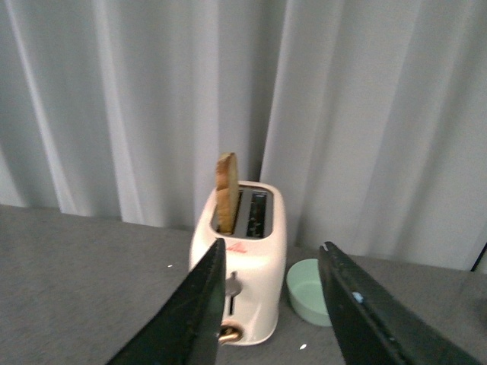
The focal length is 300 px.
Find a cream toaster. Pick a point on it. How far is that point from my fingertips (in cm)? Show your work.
Where the fingertips would meet: pixel (269, 250), depth ~ 10.2 cm
Cream toaster: pixel (256, 246), depth ~ 36.9 cm
Forward = object depth - fingertip depth = 36.9 - 10.2 = 26.7 cm
Right of the fingertips ~ 0.7 cm
Down from the fingertips ~ 5.1 cm
Straight-line distance = sqrt(forward**2 + right**2 + down**2) = sqrt(26.7**2 + 0.7**2 + 5.1**2) = 27.2 cm
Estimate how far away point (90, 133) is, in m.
0.61
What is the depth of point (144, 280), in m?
0.52
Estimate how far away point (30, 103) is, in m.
0.56
